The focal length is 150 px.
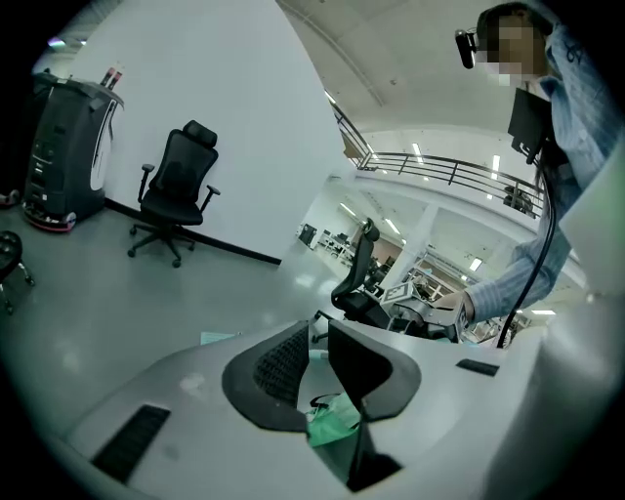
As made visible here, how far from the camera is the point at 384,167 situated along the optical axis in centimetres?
376.5

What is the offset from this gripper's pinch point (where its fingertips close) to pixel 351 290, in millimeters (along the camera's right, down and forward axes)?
(298, 296, 1114)

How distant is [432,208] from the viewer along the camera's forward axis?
7.735ft

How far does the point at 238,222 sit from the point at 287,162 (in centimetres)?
94.4

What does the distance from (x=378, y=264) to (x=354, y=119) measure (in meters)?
6.14

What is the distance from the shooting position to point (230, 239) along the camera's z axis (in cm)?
171.4

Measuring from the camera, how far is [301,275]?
2.50 meters

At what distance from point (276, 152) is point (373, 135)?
6.32 m

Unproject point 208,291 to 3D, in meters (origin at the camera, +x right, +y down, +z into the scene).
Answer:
(-0.855, 0.333, 1.008)

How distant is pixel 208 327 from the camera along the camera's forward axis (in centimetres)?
74.6

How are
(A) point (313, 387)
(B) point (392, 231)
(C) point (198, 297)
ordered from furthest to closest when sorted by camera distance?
(B) point (392, 231) > (C) point (198, 297) > (A) point (313, 387)

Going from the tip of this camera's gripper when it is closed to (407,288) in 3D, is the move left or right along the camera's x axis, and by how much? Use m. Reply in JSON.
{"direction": "right", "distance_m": 0.178}

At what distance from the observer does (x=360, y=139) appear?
11.621 ft

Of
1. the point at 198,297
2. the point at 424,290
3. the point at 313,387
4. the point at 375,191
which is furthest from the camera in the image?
the point at 375,191

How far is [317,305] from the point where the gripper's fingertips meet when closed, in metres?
1.88

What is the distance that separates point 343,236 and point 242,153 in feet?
16.02

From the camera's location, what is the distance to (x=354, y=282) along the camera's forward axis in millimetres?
1210

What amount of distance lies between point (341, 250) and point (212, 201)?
4.94 m

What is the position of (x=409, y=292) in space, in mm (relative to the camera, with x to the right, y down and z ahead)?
(180, 81, 249)

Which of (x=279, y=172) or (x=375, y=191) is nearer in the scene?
(x=279, y=172)

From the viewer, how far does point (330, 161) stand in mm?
1918

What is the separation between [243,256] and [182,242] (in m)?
0.79

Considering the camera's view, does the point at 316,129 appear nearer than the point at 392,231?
Yes

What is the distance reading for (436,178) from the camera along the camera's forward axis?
2501 mm

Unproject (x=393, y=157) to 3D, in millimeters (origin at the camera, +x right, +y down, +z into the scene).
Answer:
(2300, -2745, 3664)

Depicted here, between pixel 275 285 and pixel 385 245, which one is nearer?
pixel 275 285

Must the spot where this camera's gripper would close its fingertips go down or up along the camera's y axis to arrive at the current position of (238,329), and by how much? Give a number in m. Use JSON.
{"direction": "down", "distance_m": 0.501}
